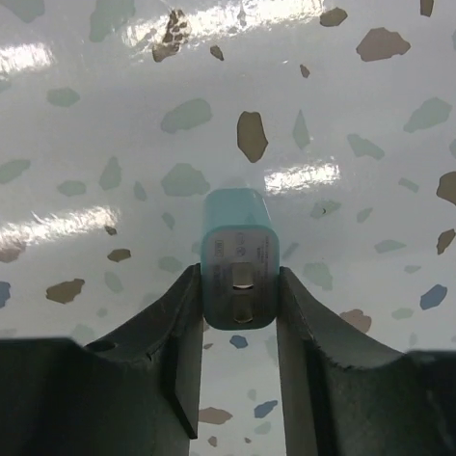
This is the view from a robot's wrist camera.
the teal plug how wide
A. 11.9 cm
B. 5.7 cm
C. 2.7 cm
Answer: C
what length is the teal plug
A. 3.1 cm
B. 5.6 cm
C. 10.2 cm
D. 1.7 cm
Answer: B
